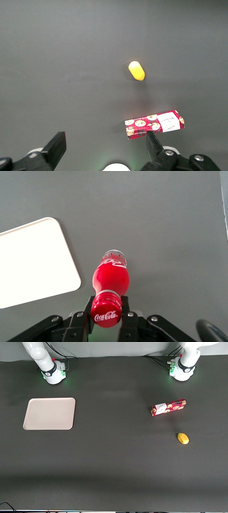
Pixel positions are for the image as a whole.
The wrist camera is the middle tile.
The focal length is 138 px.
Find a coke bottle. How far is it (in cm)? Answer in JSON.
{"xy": [110, 281], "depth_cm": 16.2}
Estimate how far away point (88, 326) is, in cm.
12.0
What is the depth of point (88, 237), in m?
0.457
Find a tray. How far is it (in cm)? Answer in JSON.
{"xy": [33, 262], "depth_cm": 48.9}
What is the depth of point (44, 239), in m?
0.466
